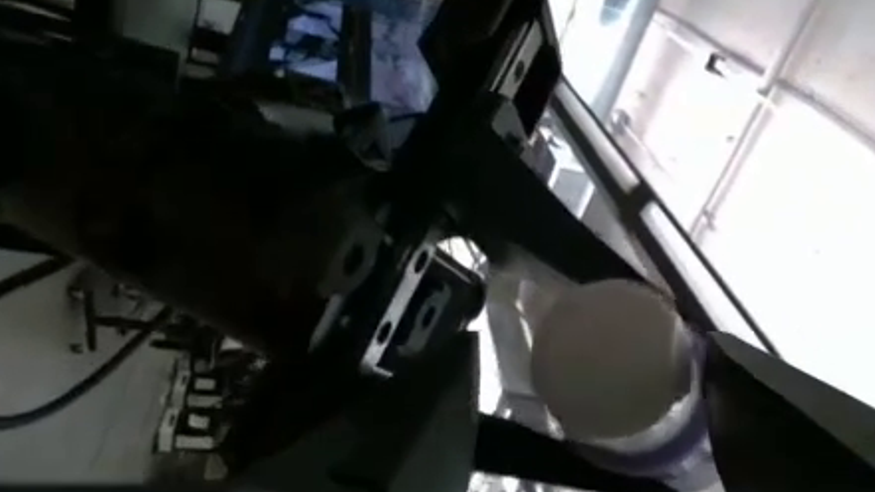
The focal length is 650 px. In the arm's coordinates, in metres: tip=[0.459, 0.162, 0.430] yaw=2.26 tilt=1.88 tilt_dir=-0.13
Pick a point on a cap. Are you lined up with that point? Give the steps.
Cap: at (604, 354)
Where the gripper would land if lowered vertically: (593, 357)
Error right in the picture ≈ 0.003 m
Error up in the picture ≈ 0.000 m
Picture right, in the arm's axes = (cos(yaw), sin(yaw)) = (cos(2.26), sin(2.26)) = (-0.636, 0.772)
Picture up, in the arm's axes = (-sin(yaw), cos(yaw)) = (-0.772, -0.636)
Move = error right · picture right + error up · picture up = 0.003 · (-0.636, 0.772) + 0.000 · (-0.772, -0.636) = (-0.002, 0.002) m
Target = tip + move = (0.459, 0.162) + (-0.002, 0.002) = (0.457, 0.164) m
Distance to move = √((-0.002)² + 0.002²) = 0.003 m
Lined up (within 0.02 m)? 0.003 < 0.02, so yes
